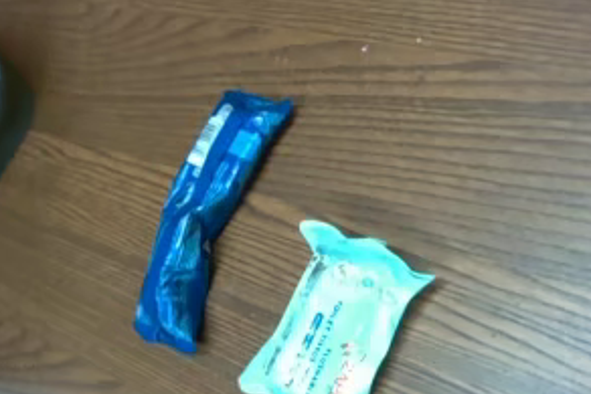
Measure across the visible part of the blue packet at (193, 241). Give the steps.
Physical size ≈ 18.4 cm
Edges: (154, 341), (252, 95)
Apparent size = √((252 − 154)² + (341 − 95)²) = 265 px
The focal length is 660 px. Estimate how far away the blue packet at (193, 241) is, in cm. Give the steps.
Depth = focal length × physical size ÷ apparent size = 660 × 18.4 ÷ 265 = 45.8 cm
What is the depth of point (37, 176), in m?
0.569
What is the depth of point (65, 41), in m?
0.583
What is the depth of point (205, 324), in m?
0.464
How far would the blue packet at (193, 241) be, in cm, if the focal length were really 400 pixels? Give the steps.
Depth = focal length × physical size ÷ apparent size = 400 × 18.4 ÷ 265 = 27.8 cm
